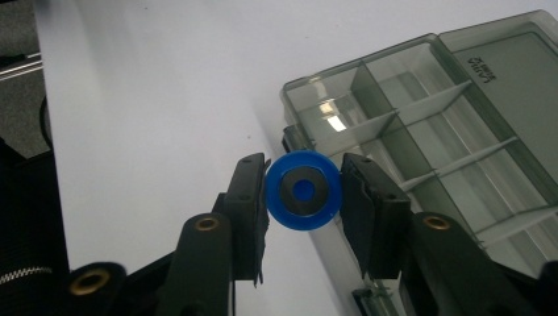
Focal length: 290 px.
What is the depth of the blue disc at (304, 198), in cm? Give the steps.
Actual span ≈ 2.4 cm
Edges: (304, 150), (304, 229)
Apparent span = 229 - 150 = 79 px
Distance from the camera = focal length * actual span / apparent span = 290 * 2.4 / 79 = 8.8 cm
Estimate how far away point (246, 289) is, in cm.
19.3
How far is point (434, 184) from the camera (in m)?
0.183
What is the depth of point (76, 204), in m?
0.213
